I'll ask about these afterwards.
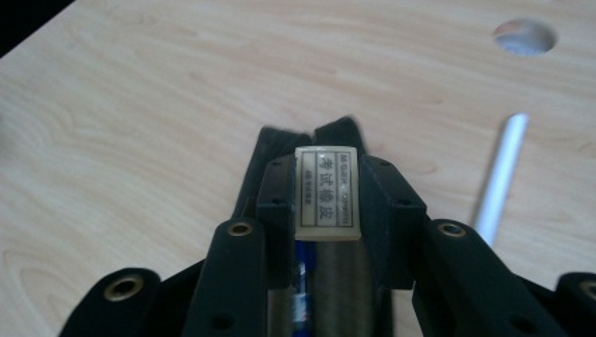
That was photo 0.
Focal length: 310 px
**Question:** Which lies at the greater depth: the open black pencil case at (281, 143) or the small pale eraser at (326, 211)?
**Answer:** the open black pencil case

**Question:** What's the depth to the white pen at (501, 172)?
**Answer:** 21.7 centimetres

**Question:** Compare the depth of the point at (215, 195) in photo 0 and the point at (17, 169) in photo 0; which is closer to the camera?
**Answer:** the point at (215, 195) in photo 0

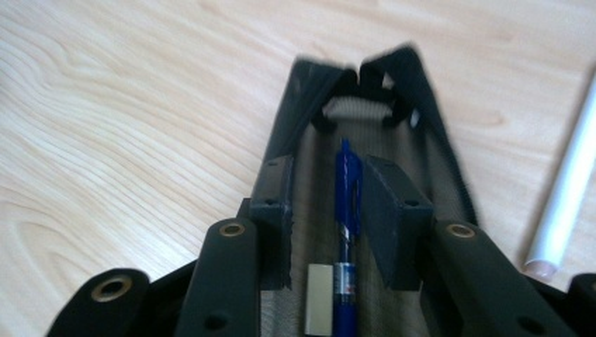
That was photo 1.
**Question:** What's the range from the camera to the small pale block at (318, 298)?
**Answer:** 15.5 centimetres

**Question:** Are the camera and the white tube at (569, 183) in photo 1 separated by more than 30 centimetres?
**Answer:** nope

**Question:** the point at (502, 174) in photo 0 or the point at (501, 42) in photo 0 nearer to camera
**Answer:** the point at (502, 174) in photo 0

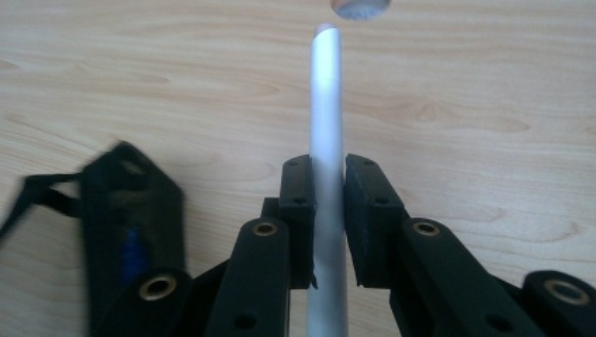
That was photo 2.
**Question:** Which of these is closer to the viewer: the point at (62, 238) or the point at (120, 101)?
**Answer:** the point at (62, 238)

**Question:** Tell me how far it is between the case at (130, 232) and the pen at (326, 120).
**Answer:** 10.0 centimetres

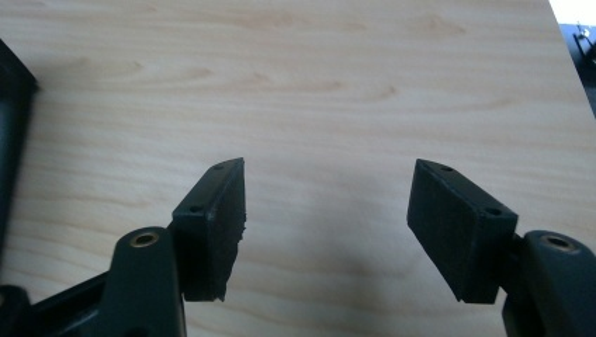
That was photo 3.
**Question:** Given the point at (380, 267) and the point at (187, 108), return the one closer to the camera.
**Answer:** the point at (380, 267)

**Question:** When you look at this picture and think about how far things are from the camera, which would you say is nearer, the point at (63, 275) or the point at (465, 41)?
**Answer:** the point at (63, 275)

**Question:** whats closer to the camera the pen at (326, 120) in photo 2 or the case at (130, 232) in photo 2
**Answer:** the pen

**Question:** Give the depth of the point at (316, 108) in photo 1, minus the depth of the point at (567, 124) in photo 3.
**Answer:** -3.0 centimetres

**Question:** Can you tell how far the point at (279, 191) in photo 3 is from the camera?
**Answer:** 15.2 centimetres

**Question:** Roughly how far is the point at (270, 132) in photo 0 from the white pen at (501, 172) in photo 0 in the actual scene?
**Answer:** 16.6 centimetres

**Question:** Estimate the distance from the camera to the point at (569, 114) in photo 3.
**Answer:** 16.7 centimetres

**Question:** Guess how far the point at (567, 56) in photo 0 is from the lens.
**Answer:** 26.1 centimetres

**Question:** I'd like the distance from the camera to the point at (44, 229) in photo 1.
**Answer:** 21.0 centimetres

